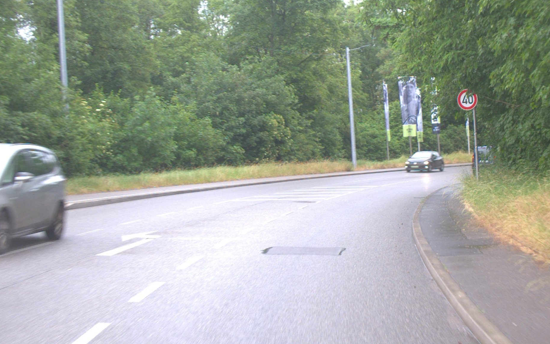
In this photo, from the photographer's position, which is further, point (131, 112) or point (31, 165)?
point (131, 112)

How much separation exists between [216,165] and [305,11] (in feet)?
67.3

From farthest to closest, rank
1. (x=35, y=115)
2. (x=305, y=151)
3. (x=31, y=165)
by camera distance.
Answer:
(x=305, y=151), (x=35, y=115), (x=31, y=165)

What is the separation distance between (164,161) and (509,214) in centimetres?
3961

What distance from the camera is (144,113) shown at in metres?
55.7

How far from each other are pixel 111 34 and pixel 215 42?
12930mm

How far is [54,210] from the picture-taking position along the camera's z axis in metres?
16.6

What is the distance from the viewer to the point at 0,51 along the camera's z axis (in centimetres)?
3350

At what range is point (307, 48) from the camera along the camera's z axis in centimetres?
7440

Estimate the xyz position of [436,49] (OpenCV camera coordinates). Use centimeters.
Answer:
(416, -312, 2624)

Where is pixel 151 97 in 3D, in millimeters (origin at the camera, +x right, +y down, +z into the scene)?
(-7373, -4421, 60840)

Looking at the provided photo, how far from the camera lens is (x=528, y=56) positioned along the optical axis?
69.6 ft

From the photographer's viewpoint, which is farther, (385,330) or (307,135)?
(307,135)

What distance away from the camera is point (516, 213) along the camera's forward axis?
52.0 feet

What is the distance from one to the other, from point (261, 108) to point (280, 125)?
2.04 m

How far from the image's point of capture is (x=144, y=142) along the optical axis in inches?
2150

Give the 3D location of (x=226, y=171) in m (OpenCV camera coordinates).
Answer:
(-2.52, 0.00, 53.60)

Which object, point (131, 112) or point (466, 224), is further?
point (131, 112)

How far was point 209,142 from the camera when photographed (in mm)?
58492

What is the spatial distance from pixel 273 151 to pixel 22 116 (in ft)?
104

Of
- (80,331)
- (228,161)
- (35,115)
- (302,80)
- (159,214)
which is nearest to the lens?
(80,331)

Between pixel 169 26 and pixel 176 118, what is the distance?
21.9m

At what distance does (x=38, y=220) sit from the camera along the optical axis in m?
16.0
